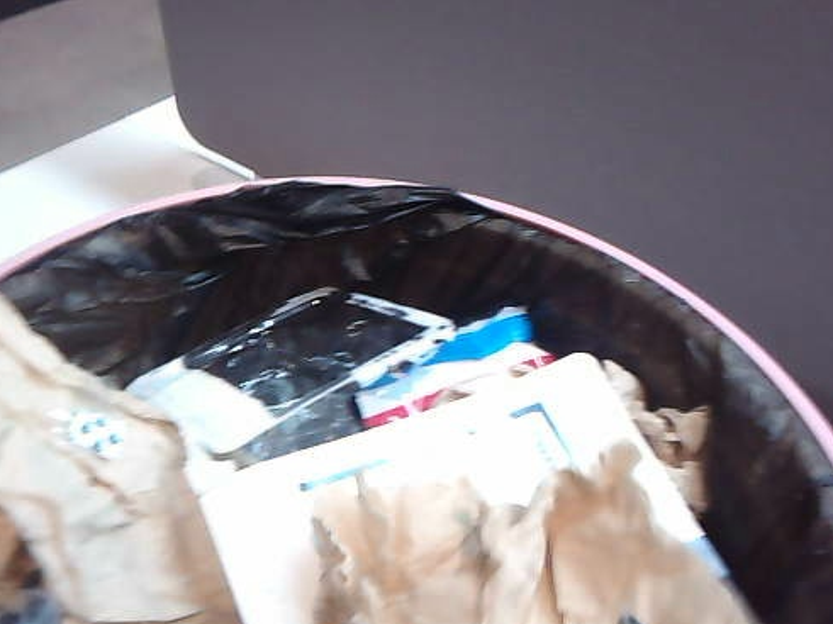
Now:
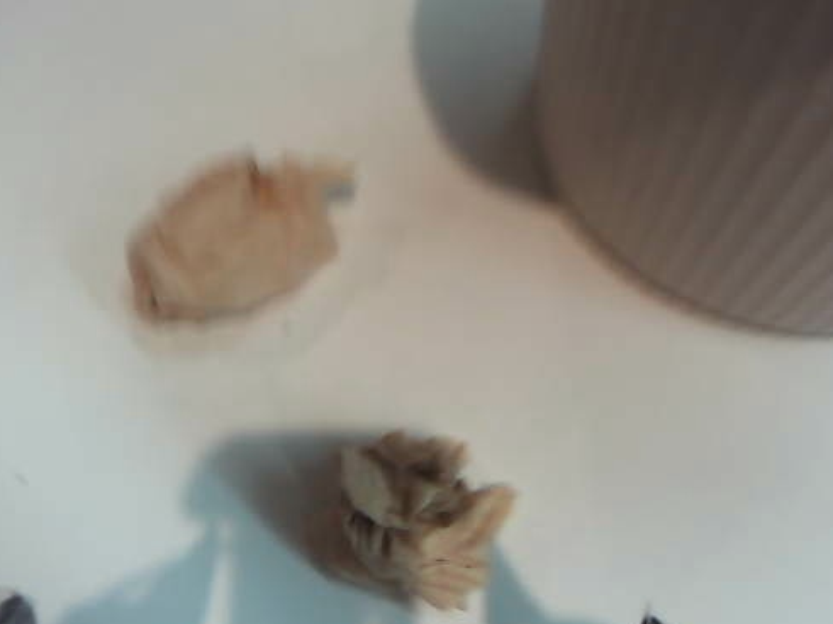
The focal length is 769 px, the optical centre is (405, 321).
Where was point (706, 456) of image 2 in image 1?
out of view
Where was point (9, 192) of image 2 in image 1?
out of view
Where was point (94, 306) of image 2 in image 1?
out of view
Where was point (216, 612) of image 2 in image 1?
out of view
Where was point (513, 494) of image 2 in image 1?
out of view
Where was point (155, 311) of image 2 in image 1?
out of view
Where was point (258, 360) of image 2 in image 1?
out of view
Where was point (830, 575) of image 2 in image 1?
out of view
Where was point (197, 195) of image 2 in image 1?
out of view
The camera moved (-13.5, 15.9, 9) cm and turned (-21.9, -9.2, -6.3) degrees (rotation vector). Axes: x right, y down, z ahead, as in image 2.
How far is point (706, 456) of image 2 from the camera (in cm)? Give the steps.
In image 1: out of view, so can't triangulate
Estimated depth ≈ 26.3 cm
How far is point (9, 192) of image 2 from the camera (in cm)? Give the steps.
In image 1: out of view, so can't triangulate
Estimated depth ≈ 31.8 cm
